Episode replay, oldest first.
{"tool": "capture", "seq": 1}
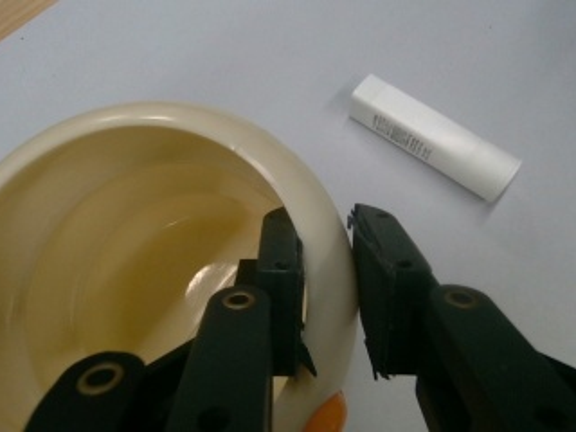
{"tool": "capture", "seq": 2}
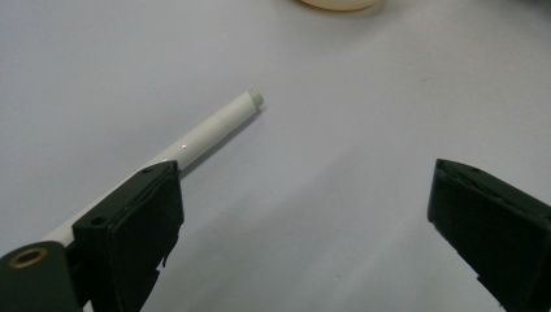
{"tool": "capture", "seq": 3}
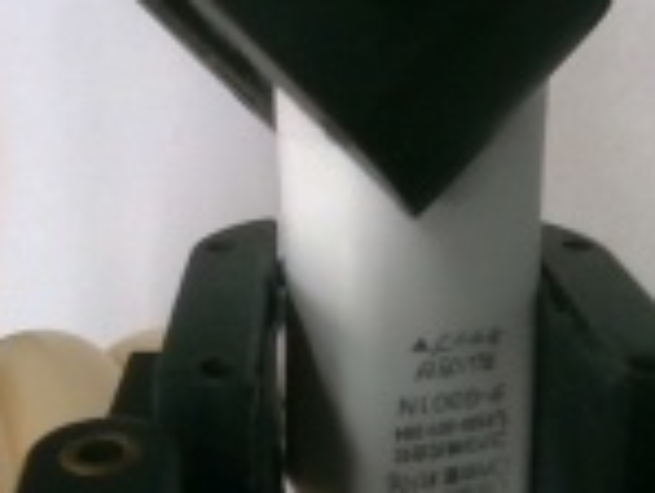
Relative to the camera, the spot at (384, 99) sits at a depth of 6.3 centimetres.
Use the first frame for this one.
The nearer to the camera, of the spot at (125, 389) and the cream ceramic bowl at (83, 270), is the spot at (125, 389).
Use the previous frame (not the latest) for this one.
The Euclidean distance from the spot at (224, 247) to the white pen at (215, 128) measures 5.8 centimetres.
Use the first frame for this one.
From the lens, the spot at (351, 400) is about 16.7 centimetres away.
